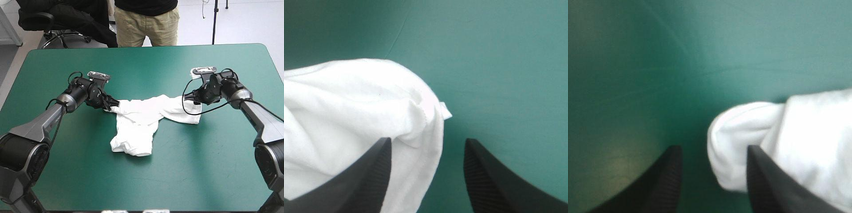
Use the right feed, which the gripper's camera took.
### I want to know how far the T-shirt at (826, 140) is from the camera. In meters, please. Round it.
Close to 0.14 m.

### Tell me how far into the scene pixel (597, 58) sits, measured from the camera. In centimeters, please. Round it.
Somewhere near 16 cm.

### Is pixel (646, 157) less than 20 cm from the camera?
yes

